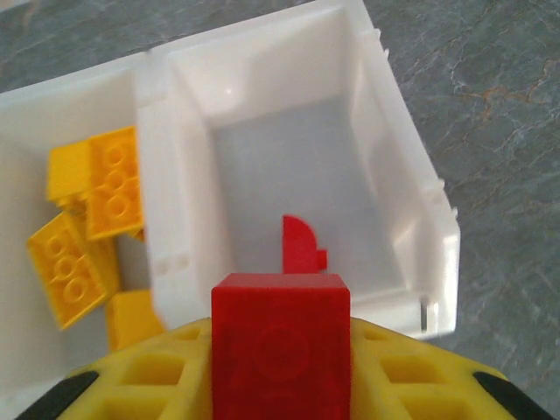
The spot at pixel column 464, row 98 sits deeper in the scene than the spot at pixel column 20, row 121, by 4 cm.
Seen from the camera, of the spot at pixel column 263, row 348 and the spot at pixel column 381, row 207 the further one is the spot at pixel column 381, row 207.
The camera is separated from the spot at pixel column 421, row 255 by 16 cm.
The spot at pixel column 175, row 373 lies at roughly 7 cm from the camera.
